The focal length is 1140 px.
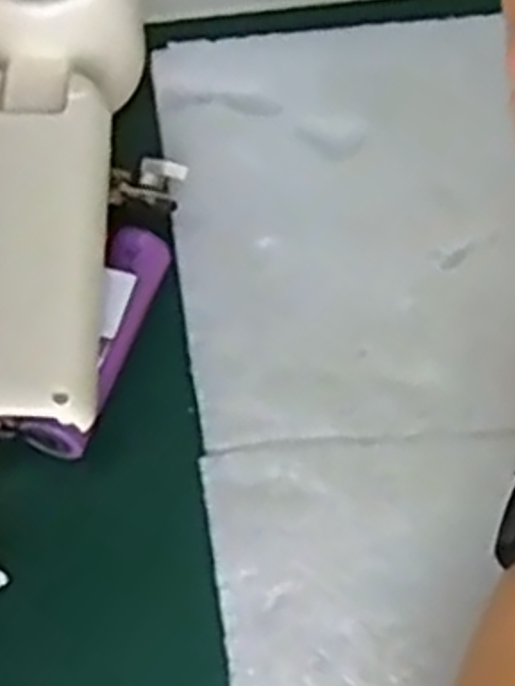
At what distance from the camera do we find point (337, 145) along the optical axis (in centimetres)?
34.4

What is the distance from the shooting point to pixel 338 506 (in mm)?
288

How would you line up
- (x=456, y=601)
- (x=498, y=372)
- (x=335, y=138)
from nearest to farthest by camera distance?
1. (x=456, y=601)
2. (x=498, y=372)
3. (x=335, y=138)

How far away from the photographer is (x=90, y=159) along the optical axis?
0.31 m

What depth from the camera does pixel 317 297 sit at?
32.0cm

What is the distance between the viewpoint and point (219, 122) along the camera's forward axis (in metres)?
0.35

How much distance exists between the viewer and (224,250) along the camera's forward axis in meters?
0.33

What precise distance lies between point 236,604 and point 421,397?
0.240 ft

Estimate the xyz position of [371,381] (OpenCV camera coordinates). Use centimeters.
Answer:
(3.0, 1.0, 30.6)

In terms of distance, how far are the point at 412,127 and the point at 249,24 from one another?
0.232 ft

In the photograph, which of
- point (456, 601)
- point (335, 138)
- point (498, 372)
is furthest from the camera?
point (335, 138)

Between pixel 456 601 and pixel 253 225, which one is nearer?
pixel 456 601

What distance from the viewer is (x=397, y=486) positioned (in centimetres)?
28.9

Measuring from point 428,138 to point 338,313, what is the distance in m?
0.07

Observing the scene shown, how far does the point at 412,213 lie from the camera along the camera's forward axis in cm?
33.3

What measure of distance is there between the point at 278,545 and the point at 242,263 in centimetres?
8.3

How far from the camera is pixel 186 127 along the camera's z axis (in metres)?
0.35

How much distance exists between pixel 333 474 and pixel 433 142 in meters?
0.11

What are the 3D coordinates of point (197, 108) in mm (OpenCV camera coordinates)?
(-19, -73, 349)

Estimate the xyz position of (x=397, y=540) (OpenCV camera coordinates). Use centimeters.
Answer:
(3.4, 4.8, 28.3)

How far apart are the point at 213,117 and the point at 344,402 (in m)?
0.10

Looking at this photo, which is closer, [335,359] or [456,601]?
[456,601]

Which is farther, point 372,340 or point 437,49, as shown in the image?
point 437,49
